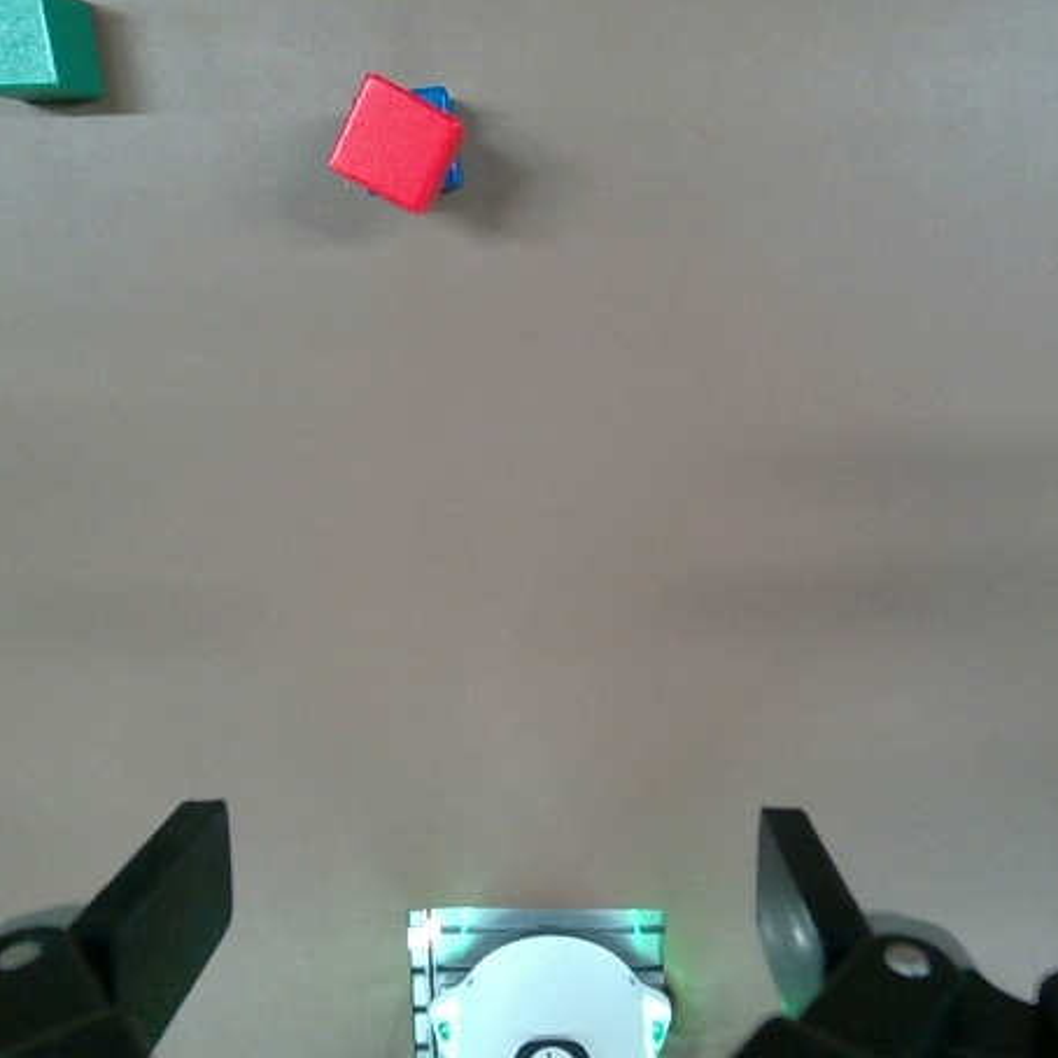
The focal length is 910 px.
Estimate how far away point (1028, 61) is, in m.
0.512
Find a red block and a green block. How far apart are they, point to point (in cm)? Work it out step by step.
Red block: pixel (399, 143), depth ~ 42.9 cm
Green block: pixel (26, 38), depth ~ 45.5 cm
Offset across the image ~ 20.6 cm
Depth offset = 45.5 - 42.9 = 2.6 cm
Total distance = sqrt(offset across the image**2 + depth offset**2) = sqrt(20.6**2 + 2.6**2) = 20.8 cm
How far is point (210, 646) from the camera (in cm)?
61.1
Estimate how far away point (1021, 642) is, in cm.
62.1
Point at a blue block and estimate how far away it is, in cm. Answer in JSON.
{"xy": [434, 96], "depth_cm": 47.1}
